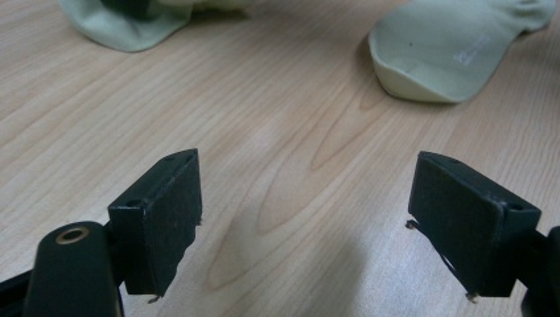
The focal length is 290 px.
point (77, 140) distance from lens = 13.5 cm
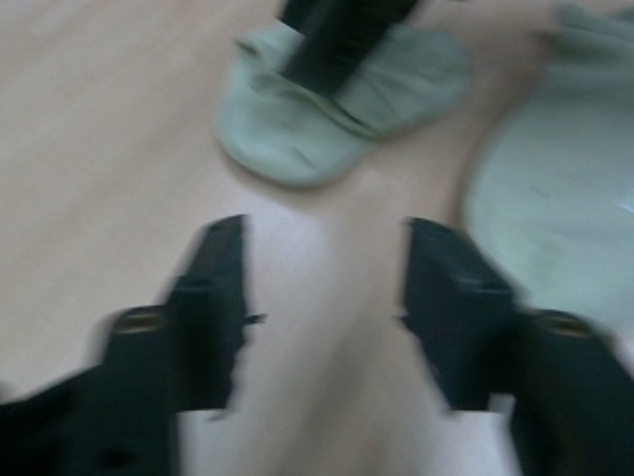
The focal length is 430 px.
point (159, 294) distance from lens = 15.9 cm
